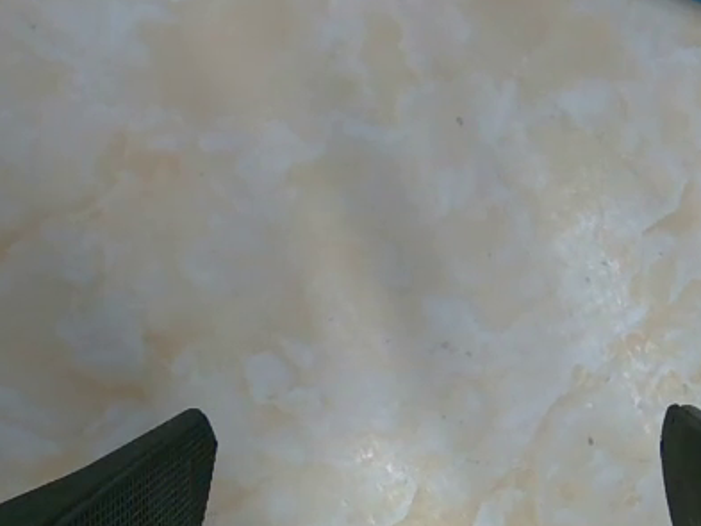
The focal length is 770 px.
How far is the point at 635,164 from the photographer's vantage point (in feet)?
0.901

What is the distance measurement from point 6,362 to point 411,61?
16.3 cm

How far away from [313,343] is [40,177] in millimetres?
99

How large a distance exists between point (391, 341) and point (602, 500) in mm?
100

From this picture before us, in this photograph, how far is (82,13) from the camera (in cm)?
25.5

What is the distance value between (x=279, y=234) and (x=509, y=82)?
95 mm

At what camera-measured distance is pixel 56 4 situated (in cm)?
25.4

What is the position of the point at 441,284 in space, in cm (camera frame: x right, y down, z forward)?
(3.2, 0.8, 26.6)

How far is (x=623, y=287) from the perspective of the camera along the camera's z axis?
0.898 feet

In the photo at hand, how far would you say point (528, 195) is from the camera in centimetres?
27.0

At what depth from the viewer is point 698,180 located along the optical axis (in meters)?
0.277

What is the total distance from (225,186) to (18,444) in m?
0.105

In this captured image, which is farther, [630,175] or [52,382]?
[630,175]

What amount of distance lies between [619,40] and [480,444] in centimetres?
15.4

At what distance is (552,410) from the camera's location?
0.887 feet

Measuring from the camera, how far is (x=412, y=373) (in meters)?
0.265

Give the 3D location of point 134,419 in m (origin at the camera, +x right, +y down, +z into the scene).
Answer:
(-0.069, 0.051, 0.255)

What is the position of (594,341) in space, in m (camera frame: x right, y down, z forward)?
(0.089, 0.029, 0.272)

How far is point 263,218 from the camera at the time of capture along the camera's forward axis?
260mm
